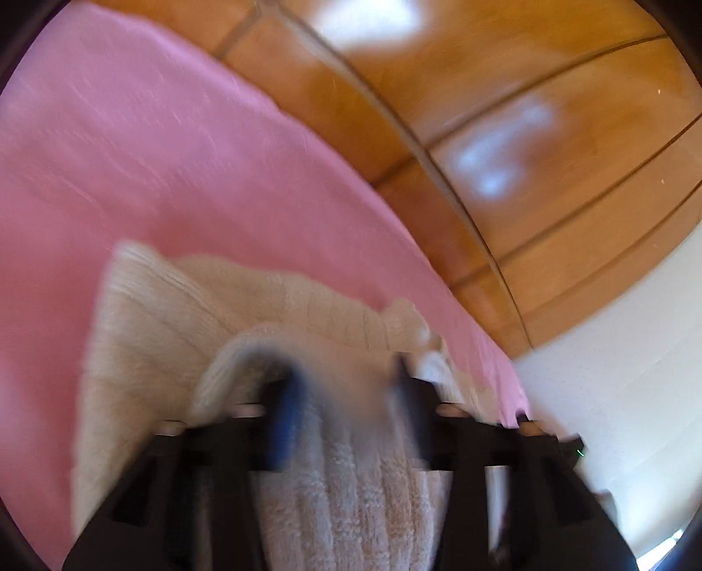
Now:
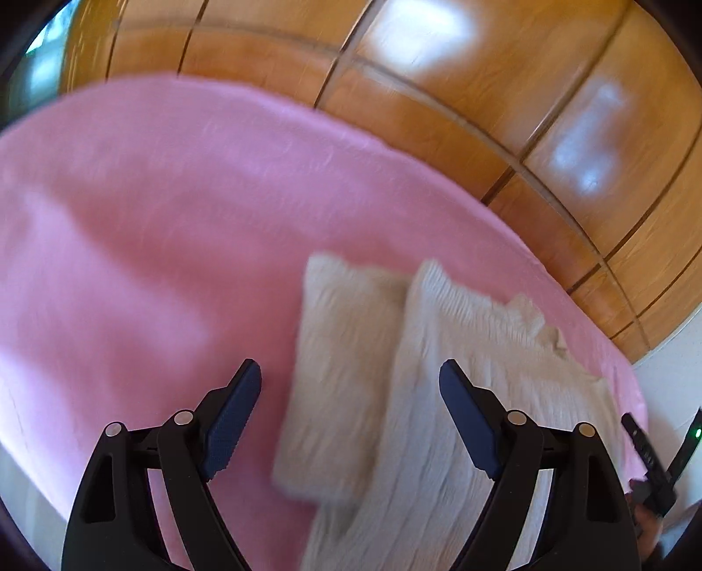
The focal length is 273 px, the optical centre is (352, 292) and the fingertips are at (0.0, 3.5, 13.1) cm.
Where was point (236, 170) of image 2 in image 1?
[83, 113]
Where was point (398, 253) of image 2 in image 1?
[252, 236]
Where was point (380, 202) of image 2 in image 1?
[245, 170]
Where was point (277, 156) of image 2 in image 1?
[138, 100]
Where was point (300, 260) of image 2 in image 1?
[113, 241]
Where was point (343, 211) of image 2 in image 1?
[192, 177]
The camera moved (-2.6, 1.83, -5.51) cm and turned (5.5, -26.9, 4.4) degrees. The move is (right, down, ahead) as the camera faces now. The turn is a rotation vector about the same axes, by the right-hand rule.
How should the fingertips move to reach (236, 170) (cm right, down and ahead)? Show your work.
In image 1: (83, 113)
Lens distortion: too large to triangulate
Depth ≈ 22.5 cm
Right of the camera ≈ -11.1 cm
Down from the camera ≈ -11.7 cm
Offset = (right, down, depth) − fingertips = (-11.1, -11.7, 22.5) − (0.0, 3.5, 13.1) = (-11.1, -15.2, 9.4) cm
Would closing now pinch that exact spot? no
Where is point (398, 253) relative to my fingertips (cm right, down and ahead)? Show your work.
In image 1: (252, 236)
Lens distortion: too large to triangulate
Depth ≈ 25.3 cm
Right of the camera ≈ 4.4 cm
Down from the camera ≈ -3.7 cm
Offset = (right, down, depth) − fingertips = (4.4, -3.7, 25.3) − (0.0, 3.5, 13.1) = (4.4, -7.2, 12.2) cm
Would closing now pinch that exact spot? no
